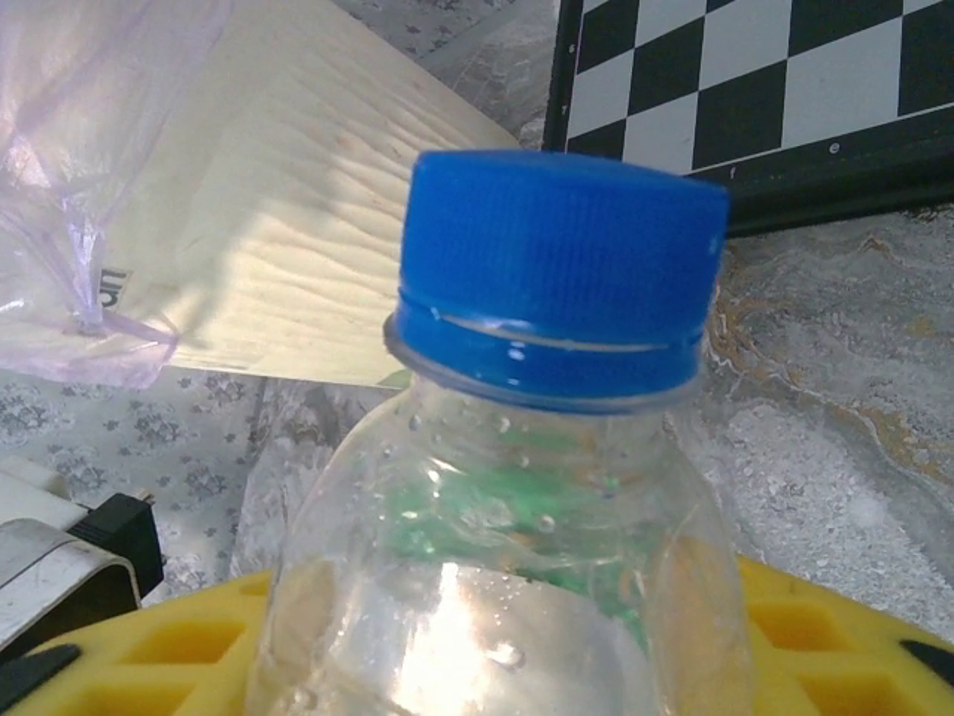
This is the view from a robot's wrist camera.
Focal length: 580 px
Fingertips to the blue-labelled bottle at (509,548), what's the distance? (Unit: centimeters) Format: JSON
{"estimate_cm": 3.2}
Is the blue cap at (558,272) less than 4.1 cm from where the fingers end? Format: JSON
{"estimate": false}
